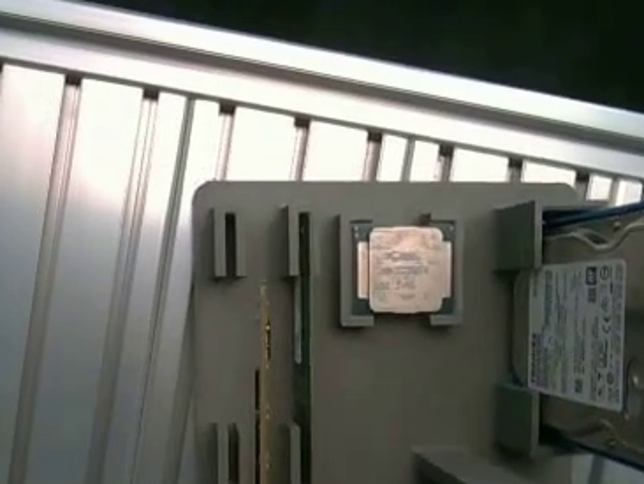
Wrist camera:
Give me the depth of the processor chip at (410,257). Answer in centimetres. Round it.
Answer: Somewhere near 35 cm.
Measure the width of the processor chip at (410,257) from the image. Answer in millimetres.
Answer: 44 mm
